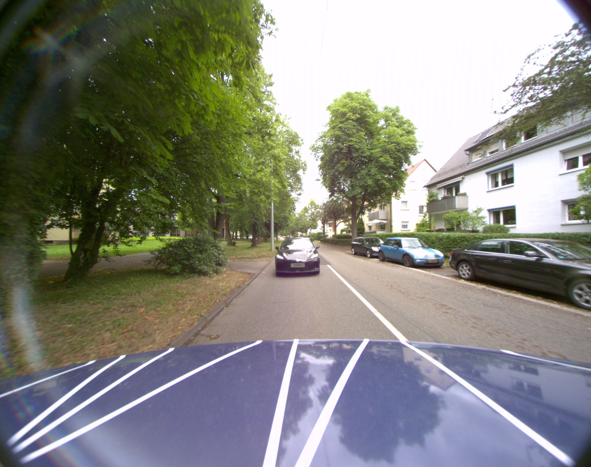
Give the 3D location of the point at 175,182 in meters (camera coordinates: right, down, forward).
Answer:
(-3.83, -1.68, 6.56)

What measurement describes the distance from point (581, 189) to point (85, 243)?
19772mm

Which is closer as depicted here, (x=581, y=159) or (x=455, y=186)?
(x=581, y=159)

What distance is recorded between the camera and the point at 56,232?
24803 mm

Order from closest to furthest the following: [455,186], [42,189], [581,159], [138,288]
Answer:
1. [42,189]
2. [138,288]
3. [581,159]
4. [455,186]

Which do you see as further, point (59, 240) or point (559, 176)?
point (59, 240)

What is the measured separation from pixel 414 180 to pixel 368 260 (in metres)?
22.2

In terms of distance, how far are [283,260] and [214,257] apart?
2.81 meters

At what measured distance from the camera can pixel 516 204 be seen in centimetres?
1404

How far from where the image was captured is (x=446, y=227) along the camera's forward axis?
65.3 ft

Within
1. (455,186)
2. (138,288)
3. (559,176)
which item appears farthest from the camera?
(455,186)

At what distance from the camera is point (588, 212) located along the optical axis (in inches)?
377

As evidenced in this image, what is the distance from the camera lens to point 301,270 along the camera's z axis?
7.65 metres

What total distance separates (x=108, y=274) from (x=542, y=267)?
13.8 meters

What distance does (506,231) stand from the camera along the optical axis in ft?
45.3

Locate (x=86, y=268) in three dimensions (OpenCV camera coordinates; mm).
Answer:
(-6207, 946, 6123)

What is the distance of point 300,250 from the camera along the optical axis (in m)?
9.41

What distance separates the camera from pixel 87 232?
6.11 meters

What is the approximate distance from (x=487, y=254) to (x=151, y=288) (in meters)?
10.3

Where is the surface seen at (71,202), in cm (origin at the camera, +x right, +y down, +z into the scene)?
(-559, -83, 514)

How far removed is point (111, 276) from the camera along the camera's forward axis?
26.5 feet

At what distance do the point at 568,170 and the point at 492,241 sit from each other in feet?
36.2

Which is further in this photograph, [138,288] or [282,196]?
[282,196]
